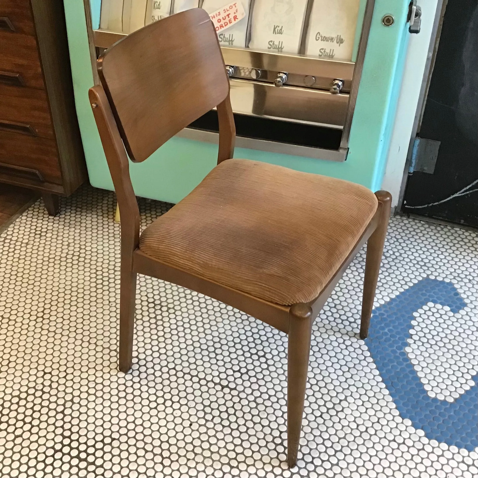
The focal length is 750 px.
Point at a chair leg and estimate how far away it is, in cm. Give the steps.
Pixel: (297, 373)
Edges: (291, 467), (301, 303)
Apparent size = √((301 − 291)² + (467 − 303)²) = 164 px
True size ≈ 33.4 cm
Distance = focal length × true size / apparent size = 750 × 33.4 / 164 = 152.7 cm
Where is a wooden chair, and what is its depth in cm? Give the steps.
Pixel: (233, 206)
Edges: (116, 45), (296, 453)
Apparent size = √((296 − 116)² + (453 − 45)²) = 446 px
True size ≈ 96.1 cm
Distance = focal length × true size / apparent size = 750 × 96.1 / 446 = 161.6 cm
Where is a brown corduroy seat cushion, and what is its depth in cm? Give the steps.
Pixel: (264, 230)
Edges: (139, 239), (367, 224)
Apparent size = √((367 − 139)² + (239 − 224)²) = 228 px
True size ≈ 49.4 cm
Distance = focal length × true size / apparent size = 750 × 49.4 / 228 = 162.5 cm
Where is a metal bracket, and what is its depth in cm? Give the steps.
Pixel: (424, 156)
Edges: (419, 171), (429, 139)
Apparent size = √((429 − 419)² + (171 − 139)²) = 34 px
True size ≈ 10.4 cm
Distance = focal length × true size / apparent size = 750 × 10.4 / 34 = 229.4 cm
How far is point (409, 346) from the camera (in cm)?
199.9
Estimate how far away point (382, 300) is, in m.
2.152
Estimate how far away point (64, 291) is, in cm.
217.0
